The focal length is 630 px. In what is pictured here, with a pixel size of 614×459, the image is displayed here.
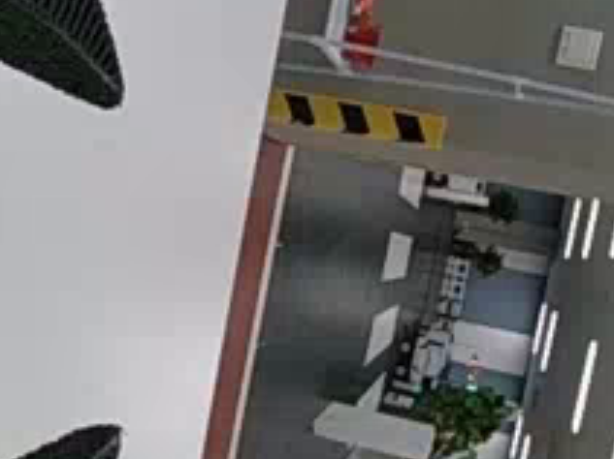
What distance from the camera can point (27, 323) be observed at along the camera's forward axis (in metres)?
0.315

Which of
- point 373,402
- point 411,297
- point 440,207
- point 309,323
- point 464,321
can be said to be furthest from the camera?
point 464,321

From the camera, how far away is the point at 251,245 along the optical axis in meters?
2.872

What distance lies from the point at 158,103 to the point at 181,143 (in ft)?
0.126

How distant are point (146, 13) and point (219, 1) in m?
0.086

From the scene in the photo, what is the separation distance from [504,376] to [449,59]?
1255.8 centimetres

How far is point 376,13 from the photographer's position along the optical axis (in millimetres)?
2086

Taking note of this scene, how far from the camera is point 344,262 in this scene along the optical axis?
4.834 m

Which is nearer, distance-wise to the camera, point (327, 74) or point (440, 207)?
point (327, 74)

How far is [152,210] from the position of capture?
40.3cm

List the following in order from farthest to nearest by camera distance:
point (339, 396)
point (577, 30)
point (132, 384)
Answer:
point (339, 396) > point (577, 30) > point (132, 384)

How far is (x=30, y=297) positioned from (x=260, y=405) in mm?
3312

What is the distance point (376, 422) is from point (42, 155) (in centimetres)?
483.5

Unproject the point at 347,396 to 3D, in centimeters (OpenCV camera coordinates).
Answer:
(39.6, 158.3, 586.8)

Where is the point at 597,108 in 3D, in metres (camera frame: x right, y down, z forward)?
(0.870, -0.361, 1.819)

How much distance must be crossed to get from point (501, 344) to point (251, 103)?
1396.3cm

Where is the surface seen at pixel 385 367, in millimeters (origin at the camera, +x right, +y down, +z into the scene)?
(1020, 1775, 7939)

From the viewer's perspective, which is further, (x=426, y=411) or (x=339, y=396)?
(x=426, y=411)

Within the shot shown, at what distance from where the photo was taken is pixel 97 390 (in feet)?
1.250

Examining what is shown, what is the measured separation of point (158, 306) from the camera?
0.431 metres

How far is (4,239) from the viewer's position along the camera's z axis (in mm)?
291

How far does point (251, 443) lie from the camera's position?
135.60 inches

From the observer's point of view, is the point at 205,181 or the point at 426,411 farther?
the point at 426,411
